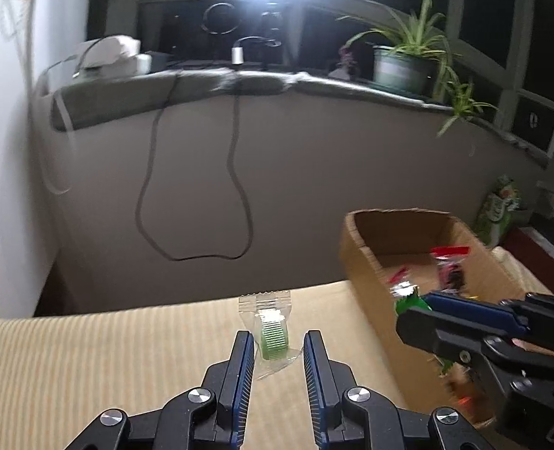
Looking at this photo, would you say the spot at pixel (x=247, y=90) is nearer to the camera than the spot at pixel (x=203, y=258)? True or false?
true
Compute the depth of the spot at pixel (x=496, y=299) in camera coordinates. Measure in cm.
26.3 cm
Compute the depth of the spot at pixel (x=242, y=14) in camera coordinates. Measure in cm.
53.3 cm
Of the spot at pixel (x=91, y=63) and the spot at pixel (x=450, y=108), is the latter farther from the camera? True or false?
true
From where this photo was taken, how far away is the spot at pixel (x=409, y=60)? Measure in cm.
54.4 cm
